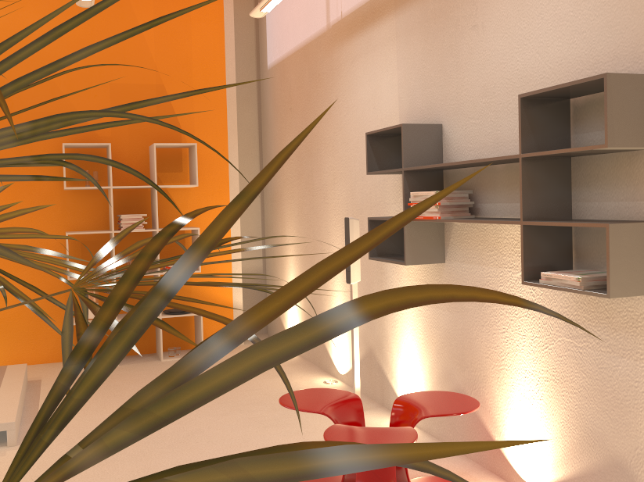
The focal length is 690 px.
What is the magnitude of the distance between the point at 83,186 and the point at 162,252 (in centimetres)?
97

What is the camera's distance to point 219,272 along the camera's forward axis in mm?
6897

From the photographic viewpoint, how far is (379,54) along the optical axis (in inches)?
182

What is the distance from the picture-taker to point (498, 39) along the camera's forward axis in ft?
11.2

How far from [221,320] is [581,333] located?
2.15m

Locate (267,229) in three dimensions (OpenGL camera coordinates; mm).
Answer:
(-577, 124, -7277)

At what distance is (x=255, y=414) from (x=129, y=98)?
3404 millimetres

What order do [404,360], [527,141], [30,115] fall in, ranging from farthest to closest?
[30,115]
[404,360]
[527,141]

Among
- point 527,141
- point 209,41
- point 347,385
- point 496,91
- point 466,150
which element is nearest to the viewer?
point 527,141

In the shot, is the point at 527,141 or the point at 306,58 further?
the point at 306,58

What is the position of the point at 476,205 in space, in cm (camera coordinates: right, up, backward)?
(81, 18, -366)

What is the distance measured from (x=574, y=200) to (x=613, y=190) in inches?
8.8

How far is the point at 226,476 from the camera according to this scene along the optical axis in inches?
25.2

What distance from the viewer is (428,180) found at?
3.92 metres

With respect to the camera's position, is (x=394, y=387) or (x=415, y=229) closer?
(x=415, y=229)

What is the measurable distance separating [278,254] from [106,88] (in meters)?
2.29

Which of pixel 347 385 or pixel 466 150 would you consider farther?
pixel 347 385

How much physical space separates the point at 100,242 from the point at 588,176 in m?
4.80

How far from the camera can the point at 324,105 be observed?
5.60m

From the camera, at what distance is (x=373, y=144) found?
431 cm

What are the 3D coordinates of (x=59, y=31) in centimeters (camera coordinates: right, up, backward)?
(-31, 24, -79)

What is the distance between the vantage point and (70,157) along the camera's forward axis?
47.4 inches

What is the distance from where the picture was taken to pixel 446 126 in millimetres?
3895
